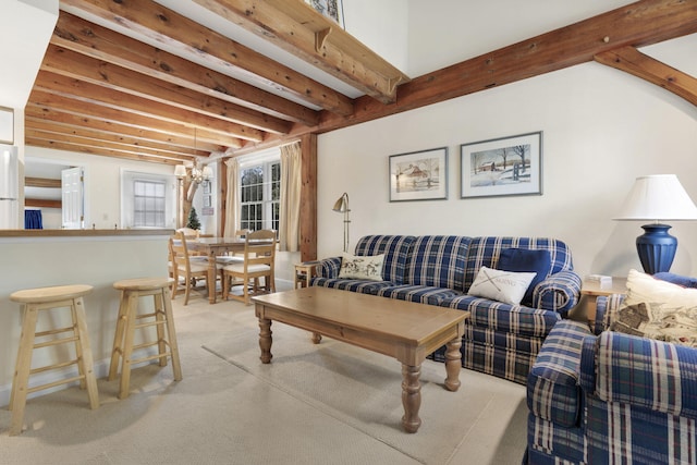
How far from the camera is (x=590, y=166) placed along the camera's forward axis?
273cm

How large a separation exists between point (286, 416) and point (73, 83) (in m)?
4.19

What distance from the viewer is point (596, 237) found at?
2721 millimetres

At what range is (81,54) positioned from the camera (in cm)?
310

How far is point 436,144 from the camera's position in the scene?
11.9 feet

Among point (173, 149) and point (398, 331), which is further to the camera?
point (173, 149)

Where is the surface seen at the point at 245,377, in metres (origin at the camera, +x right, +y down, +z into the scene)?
(-0.69, 0.98, 2.21)

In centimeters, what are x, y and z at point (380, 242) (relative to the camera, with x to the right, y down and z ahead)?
(37, 11, 372)

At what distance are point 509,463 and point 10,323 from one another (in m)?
2.73

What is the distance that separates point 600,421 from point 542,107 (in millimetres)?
2701

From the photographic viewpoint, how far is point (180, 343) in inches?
110

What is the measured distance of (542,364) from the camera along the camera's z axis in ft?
4.40

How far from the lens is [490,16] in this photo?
312cm

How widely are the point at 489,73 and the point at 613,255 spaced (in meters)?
1.93

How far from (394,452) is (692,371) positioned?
44.4 inches

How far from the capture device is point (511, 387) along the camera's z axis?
212cm

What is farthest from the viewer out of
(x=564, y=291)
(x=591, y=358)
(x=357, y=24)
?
(x=357, y=24)

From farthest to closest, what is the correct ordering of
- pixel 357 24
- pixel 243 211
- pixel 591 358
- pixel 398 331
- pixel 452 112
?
pixel 243 211, pixel 452 112, pixel 357 24, pixel 398 331, pixel 591 358

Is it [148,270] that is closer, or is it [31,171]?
[148,270]

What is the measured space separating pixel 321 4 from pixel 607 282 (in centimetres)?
293

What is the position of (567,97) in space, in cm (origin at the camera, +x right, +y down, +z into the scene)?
(189, -117, 282)

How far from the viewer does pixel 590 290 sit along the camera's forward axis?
2.06 meters
